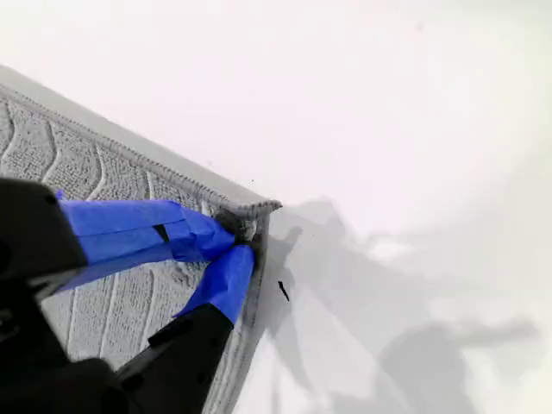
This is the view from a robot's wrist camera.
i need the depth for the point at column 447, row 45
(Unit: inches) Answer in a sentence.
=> Relative to the camera, the point at column 447, row 45 sits at a depth of 4.6 inches.
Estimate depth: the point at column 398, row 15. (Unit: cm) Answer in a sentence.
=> Looking through the camera, the point at column 398, row 15 is about 11.8 centimetres away.
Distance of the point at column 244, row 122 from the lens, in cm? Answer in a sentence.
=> The estimated depth of the point at column 244, row 122 from the camera is 14.9 centimetres.
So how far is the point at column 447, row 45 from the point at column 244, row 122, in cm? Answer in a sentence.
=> Measured in 3D, the distance from the point at column 447, row 45 to the point at column 244, row 122 is 7.3 centimetres.
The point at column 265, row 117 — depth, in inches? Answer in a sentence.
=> The estimated depth of the point at column 265, row 117 from the camera is 5.7 inches.
